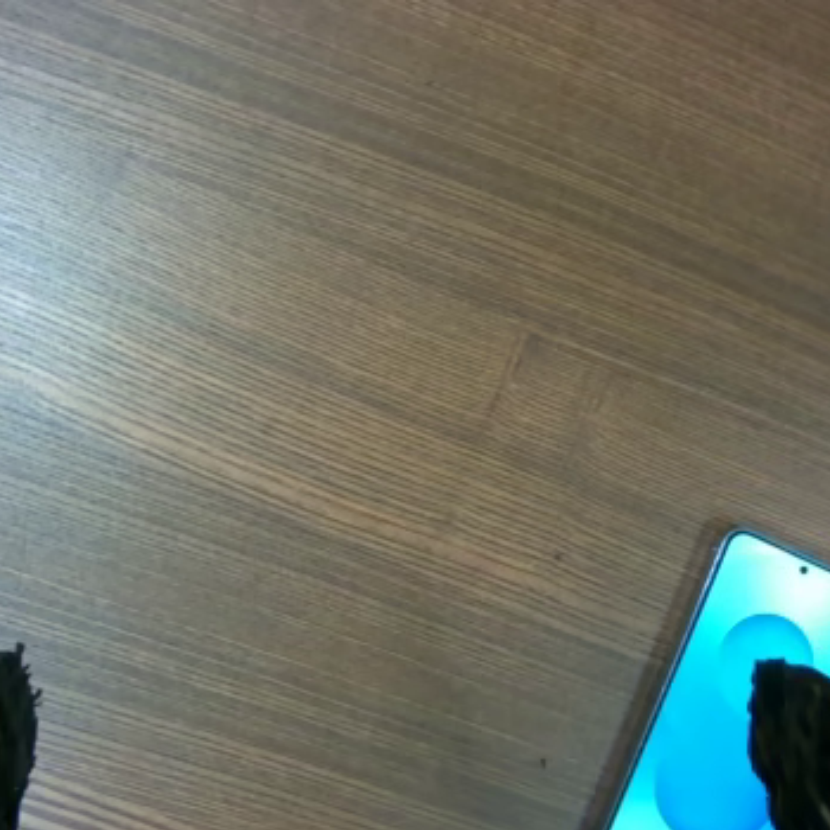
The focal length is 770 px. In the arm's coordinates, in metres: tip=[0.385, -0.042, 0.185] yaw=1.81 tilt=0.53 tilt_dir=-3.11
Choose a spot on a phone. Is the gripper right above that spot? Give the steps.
Phone: pixel (781, 608)
Where the gripper would land: (343, 548)
Gap right in the picture: about 0.173 m
Gap up in the picture: about -0.025 m
Picture right, in the arm's axes = (cos(yaw), sin(yaw)) = (cos(1.81), sin(1.81)) = (-0.237, 0.972)
Picture up, in the arm's axes = (-sin(yaw), cos(yaw)) = (-0.972, -0.237)
Move = gap right * picture right + gap up * picture up = 0.173 * (-0.237, 0.972) + (-0.025) * (-0.972, -0.237) = (-0.017, 0.174) m
Target = tip + move = (0.385, -0.042) + (-0.017, 0.174) = (0.368, 0.132) m
Distance to move = sqrt((-0.017)^2 + 0.174^2) = 0.175 m
Lined up (within 0.02 m)? 0.175 >= 0.02, so no
